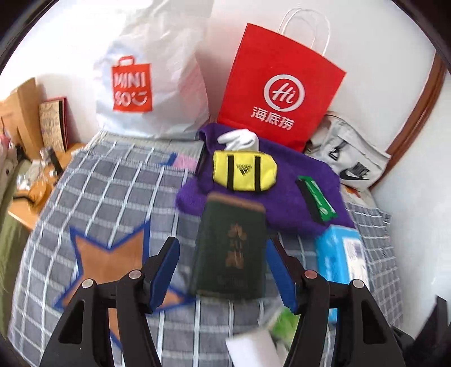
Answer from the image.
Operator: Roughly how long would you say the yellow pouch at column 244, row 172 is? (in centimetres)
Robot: 11.2cm.
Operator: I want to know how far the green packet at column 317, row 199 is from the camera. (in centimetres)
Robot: 34.5cm.
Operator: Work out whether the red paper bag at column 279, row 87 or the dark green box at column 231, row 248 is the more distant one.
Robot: The red paper bag.
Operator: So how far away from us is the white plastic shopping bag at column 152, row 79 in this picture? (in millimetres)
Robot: 201mm.
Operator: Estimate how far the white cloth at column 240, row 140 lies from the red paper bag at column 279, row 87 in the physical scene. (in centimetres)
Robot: 13.8cm.
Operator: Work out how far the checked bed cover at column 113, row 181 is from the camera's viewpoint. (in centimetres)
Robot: 24.6cm.
